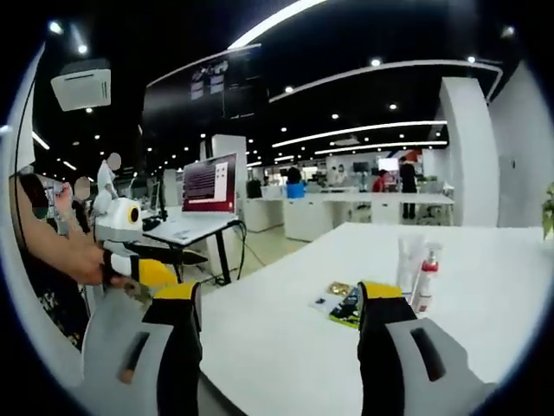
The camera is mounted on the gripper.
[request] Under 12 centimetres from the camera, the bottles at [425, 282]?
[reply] No.
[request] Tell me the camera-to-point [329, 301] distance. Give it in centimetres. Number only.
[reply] 39.9
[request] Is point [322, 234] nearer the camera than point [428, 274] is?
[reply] No.
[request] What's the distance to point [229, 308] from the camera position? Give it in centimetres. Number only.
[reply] 39.5
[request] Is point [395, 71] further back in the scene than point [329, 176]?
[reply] No.
